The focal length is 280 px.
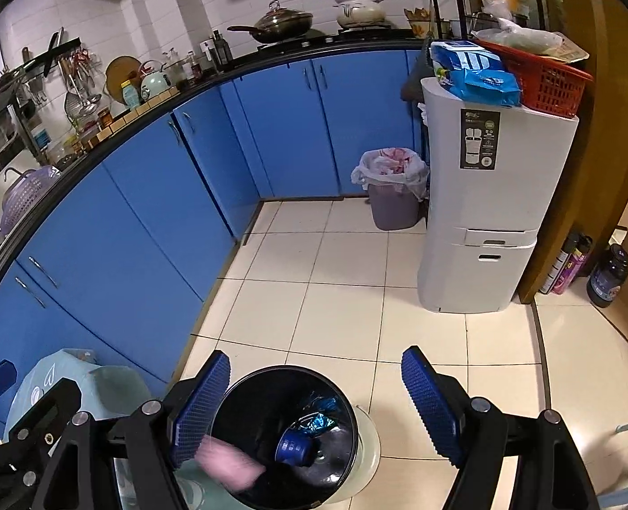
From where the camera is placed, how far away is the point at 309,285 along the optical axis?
1065mm

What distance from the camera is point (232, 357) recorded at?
90.4cm

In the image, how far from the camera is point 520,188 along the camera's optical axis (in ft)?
1.537

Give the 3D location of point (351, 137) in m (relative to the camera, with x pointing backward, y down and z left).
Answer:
(-1.129, -0.523, -0.162)

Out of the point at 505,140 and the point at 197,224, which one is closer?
the point at 505,140

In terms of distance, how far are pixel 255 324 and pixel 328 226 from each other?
1.876 ft

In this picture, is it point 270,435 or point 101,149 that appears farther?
point 101,149

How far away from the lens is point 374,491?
51.3 cm

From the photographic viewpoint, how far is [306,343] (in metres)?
0.891

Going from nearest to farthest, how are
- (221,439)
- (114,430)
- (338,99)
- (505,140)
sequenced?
1. (114,430)
2. (221,439)
3. (505,140)
4. (338,99)

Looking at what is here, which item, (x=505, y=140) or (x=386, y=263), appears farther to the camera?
(x=386, y=263)

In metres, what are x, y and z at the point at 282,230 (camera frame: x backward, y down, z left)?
(-1.342, -0.120, 0.156)

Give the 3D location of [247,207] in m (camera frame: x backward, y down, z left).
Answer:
(-1.370, -0.244, 0.340)

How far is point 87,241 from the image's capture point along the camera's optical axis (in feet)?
1.816

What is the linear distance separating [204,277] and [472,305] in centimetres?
101.9

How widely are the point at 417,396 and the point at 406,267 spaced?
0.990m

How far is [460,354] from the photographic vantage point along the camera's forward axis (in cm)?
73.6

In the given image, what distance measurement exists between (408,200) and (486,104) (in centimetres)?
69.9

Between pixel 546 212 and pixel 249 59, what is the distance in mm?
1671

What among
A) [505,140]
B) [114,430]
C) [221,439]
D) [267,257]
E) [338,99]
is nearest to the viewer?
[114,430]

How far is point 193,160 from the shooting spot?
3.172 ft

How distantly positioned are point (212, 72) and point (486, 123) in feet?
4.822

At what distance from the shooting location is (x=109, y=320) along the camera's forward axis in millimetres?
615
